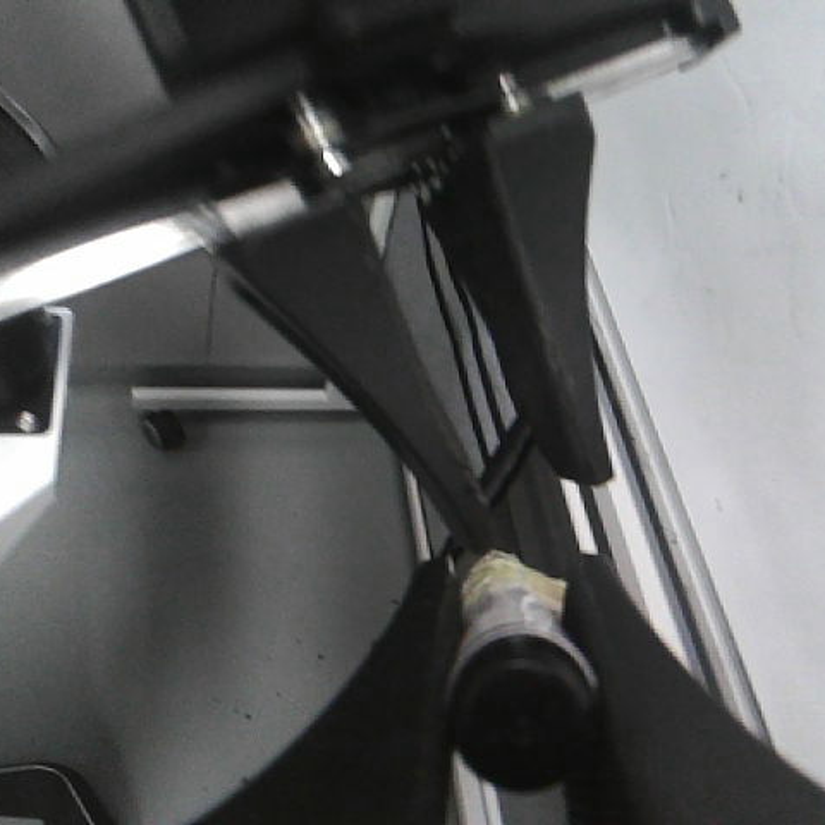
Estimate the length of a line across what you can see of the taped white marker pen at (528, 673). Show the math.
Physical size ≈ 1.4 cm
Edge pixels: (452, 663), (597, 683)
Size in pixels = √((597 − 452)² + (683 − 663)²) = 146 px
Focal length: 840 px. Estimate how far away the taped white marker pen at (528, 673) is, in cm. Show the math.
Distance = focal length × physical size ÷ size in pixels = 840 × 1.4 ÷ 146 = 8.1 cm
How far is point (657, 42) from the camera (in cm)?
16.5
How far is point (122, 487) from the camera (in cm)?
120.4
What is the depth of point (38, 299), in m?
0.146
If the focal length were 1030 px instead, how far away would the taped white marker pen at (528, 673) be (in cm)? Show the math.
Distance = focal length × physical size ÷ size in pixels = 1030 × 1.4 ÷ 146 = 9.9 cm
